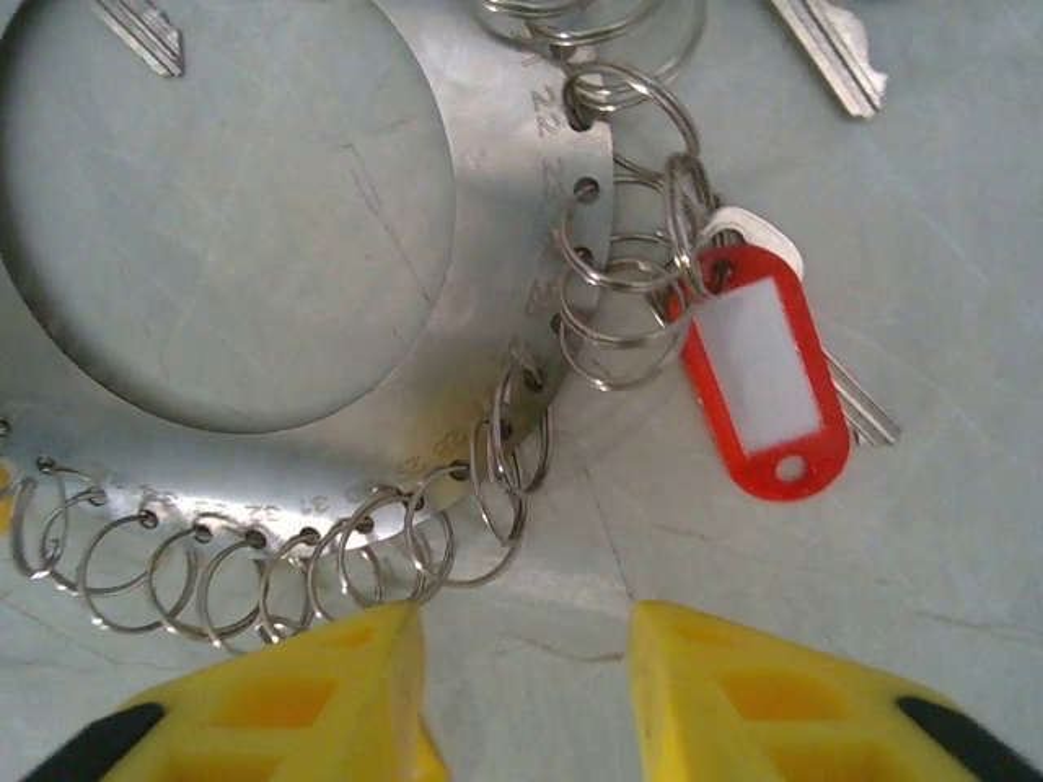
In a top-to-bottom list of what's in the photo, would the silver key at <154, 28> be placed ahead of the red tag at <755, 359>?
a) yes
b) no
a
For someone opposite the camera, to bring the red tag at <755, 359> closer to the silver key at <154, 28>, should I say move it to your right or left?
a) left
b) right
b
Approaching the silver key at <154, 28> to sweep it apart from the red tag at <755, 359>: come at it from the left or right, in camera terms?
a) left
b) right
b
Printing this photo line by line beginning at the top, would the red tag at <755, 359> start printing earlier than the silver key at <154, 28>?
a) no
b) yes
a
